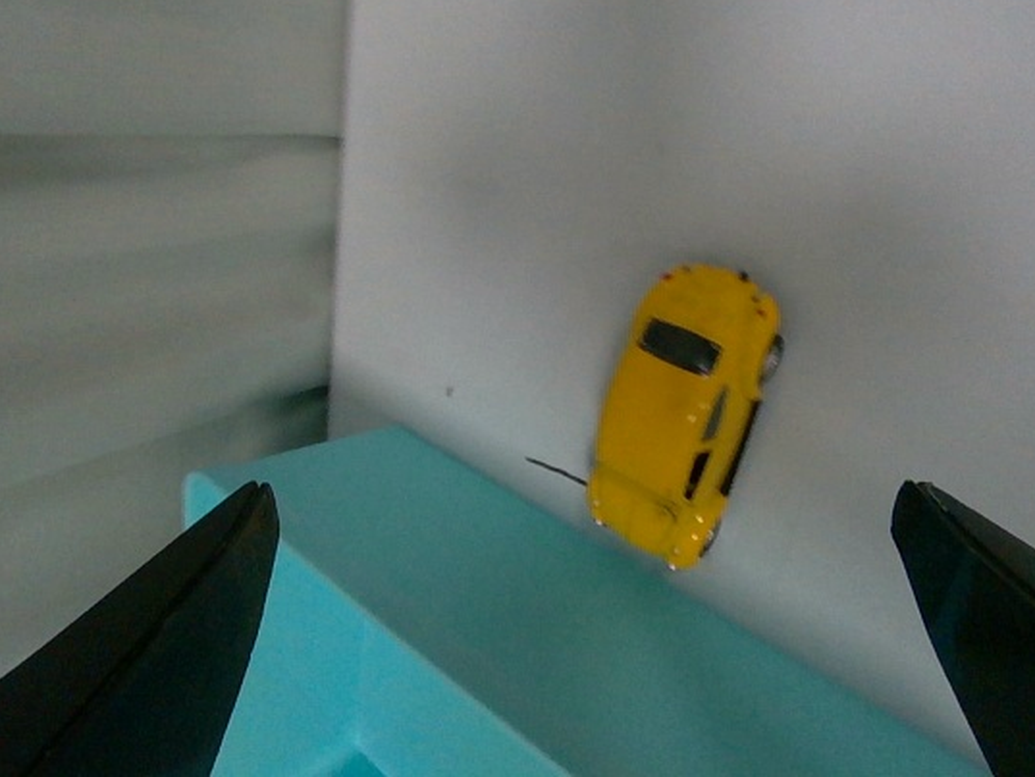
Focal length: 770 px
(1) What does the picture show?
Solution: A small yellow toy car lies on a pale surface beside a teal, box-like object, with two dark gripper fingers at the edges.
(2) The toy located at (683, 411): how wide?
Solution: about 1.9 inches
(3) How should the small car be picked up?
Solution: Grip it gently by its sides.
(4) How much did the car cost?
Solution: Can't tell from the photo.
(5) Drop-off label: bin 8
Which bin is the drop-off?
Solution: Bin 8.
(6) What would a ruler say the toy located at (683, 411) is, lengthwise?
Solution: about 4.0 inches
